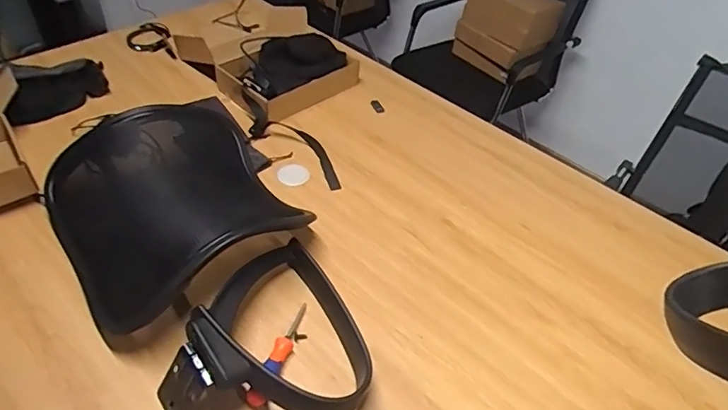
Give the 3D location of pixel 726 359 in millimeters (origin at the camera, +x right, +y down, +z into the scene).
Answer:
(312, 133, 434)

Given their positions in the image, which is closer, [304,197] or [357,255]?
[357,255]

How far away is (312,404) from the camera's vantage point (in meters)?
0.697

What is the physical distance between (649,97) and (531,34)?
2.300 feet

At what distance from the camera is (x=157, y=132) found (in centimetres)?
110.2

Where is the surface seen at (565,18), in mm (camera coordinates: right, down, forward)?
(806, -746, 2011)

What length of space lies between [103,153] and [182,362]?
1.663 feet

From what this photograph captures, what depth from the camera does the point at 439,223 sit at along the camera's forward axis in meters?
1.012

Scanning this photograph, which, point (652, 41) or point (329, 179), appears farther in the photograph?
point (652, 41)

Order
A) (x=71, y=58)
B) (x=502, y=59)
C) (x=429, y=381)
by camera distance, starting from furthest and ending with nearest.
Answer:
(x=502, y=59), (x=71, y=58), (x=429, y=381)

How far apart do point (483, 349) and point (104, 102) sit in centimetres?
105.7

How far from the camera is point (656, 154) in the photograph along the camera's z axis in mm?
1401

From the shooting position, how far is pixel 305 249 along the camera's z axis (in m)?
0.909

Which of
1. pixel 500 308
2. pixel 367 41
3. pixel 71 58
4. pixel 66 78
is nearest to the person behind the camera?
pixel 500 308

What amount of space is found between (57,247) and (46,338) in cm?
23.9

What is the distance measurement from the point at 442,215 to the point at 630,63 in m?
1.668

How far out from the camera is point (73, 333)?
2.609ft

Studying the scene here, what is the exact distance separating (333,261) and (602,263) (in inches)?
22.28

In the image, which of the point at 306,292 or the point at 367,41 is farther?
the point at 367,41

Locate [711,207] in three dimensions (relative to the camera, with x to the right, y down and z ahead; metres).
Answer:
(0.833, 0.006, 1.208)

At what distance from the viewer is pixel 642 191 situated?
1.449 metres

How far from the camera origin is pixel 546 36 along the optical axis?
202.9 cm

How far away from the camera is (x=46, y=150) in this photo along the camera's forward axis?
1126 millimetres
